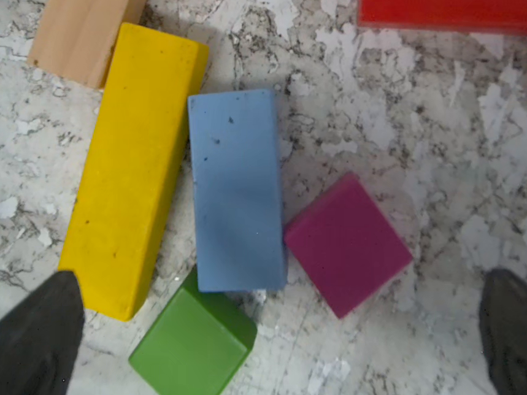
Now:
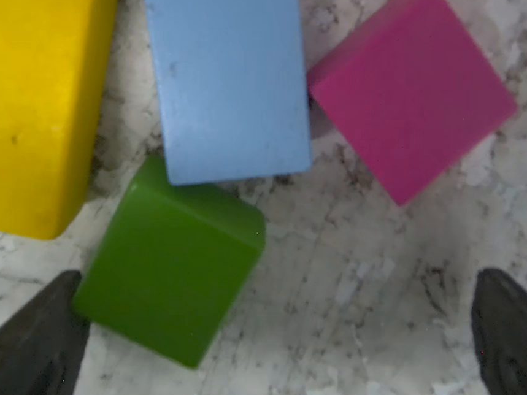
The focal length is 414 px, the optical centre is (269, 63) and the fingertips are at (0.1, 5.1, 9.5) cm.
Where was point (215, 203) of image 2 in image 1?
[223, 308]
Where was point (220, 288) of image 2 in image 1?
[223, 366]
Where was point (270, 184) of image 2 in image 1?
[264, 297]
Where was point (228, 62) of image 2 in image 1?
[236, 217]
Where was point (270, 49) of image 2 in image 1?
[260, 210]
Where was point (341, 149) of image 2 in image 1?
[306, 276]
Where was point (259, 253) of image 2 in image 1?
[250, 346]
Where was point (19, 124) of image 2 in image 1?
[118, 245]
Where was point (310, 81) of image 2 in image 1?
[285, 230]
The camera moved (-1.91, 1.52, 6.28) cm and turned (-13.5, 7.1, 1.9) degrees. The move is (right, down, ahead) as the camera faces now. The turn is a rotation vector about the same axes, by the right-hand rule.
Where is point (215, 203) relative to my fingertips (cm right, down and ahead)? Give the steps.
In image 1: (223, 308)
Lens distortion: small
Corrected for the turn = (223, 308) rotated by (13.5, -7.1, -1.9) degrees = (183, 196)
Shift in x = 183 − 215 = -32 px
Pixels from centre = 183 − 269 = -86 px
Depth = (focal length × move right − pixels from centre × move ahead) / shift = (414 × (-1.91) − (-86) × 6.28) / (-32) = (-790.74 − (-540.08)) / (-32) = -250.66 / (-32) = 7.8 cm
Right of the camera ≈ -1.0 cm
Down from the camera ≈ 2.5 cm
From the fingertips = (right, down, depth) − fingertips = (-1.0, 2.5, 7.8) − (0.1, 5.1, 9.5) = (-1.1, -2.6, -1.7) cm
Between the fingers? no
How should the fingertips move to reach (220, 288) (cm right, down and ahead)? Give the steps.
In image 1: (223, 366)
Lens distortion: small, but non-square pixels can throw off triangulation
Depth by eye ≈ 8.3 cm
Right of the camera ≈ -1.0 cm
Down from the camera ≈ 4.2 cm
From the fingertips = (right, down, depth) − fingertips = (-1.0, 4.2, 8.3) − (0.1, 5.1, 9.5) = (-1.1, -0.9, -1.2) cm
Between the fingers? maybe
